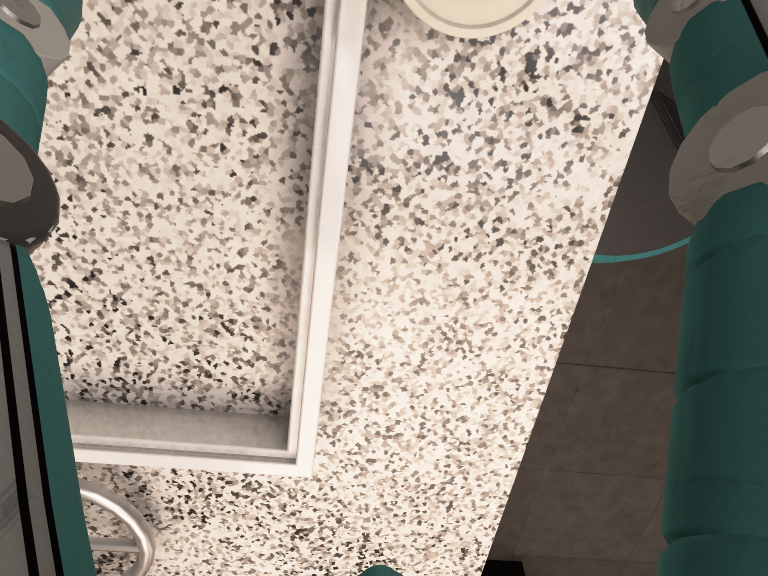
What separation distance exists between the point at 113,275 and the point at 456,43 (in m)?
0.297

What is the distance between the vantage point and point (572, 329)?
161.8 cm

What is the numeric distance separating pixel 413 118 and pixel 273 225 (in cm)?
12.6

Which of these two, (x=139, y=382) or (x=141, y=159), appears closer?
(x=141, y=159)

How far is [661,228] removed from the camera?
1.182m

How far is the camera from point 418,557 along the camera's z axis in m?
0.662

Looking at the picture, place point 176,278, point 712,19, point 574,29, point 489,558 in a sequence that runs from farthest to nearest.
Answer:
point 489,558, point 176,278, point 574,29, point 712,19

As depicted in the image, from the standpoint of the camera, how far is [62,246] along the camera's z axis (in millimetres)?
460

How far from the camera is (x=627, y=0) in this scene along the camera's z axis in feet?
1.270

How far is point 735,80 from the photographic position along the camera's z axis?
6.7 cm

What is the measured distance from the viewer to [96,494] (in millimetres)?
545

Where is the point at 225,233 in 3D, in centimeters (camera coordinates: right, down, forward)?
(-11.5, -4.0, 45.9)

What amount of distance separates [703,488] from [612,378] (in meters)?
1.781

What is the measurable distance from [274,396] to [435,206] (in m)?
0.218

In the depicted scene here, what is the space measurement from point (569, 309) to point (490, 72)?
0.659 ft

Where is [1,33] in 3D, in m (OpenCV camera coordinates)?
(-0.045, -0.030, 0.074)

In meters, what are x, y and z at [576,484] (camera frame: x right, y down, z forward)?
(0.586, 0.598, 1.923)

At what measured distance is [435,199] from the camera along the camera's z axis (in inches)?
17.77

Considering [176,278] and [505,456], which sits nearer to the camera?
[176,278]

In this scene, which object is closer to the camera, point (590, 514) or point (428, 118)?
point (428, 118)

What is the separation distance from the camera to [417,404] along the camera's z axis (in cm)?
55.2

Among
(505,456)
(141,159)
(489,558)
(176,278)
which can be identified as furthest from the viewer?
(489,558)

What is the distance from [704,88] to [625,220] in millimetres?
1179
